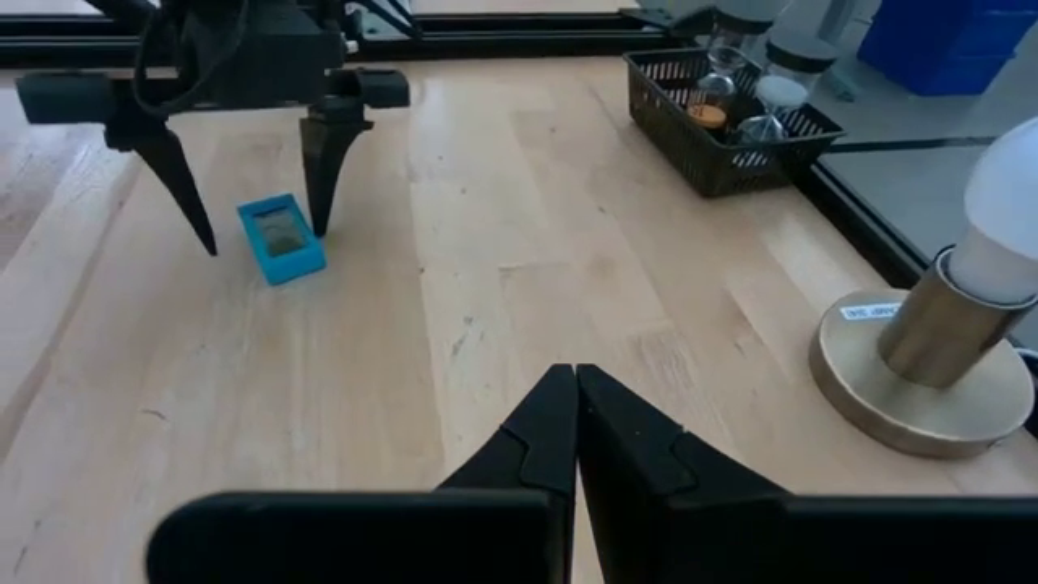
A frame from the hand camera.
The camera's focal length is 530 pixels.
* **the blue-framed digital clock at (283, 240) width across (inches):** 1.3
